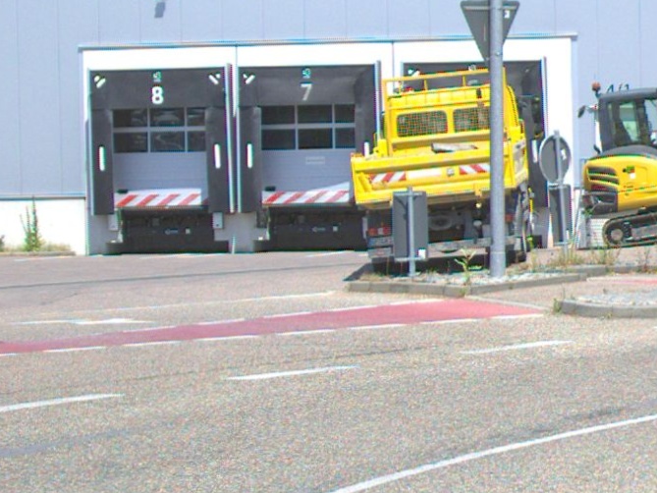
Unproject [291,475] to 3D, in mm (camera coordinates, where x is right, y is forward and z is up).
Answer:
(-179, 16132, -1088)

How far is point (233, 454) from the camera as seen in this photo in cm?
1731

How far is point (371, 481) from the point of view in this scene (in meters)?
15.7

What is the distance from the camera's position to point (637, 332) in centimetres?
2670

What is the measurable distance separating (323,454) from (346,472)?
100cm

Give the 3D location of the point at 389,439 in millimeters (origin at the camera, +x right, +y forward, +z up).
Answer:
(328, 18001, -1027)

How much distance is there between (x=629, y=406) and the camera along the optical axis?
65.8 feet

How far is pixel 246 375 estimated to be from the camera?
22808 millimetres

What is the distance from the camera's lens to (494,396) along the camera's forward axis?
2080 cm

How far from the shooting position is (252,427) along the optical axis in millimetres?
18591

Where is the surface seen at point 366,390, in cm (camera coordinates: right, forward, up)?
(25, 2157, -91)

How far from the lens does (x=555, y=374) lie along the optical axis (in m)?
22.6

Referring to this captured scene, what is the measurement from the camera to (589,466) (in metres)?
16.5

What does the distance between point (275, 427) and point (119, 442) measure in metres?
1.05

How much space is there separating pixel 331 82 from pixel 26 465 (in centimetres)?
6358
